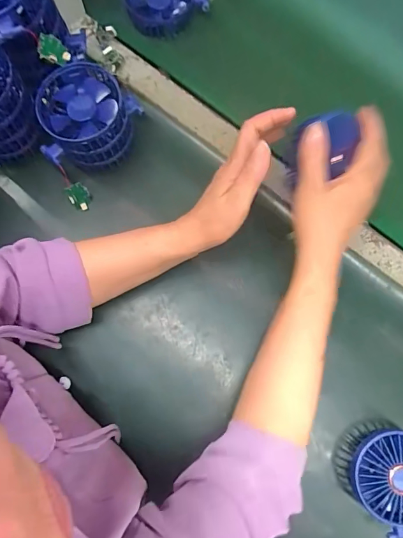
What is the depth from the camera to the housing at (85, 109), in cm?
46.0
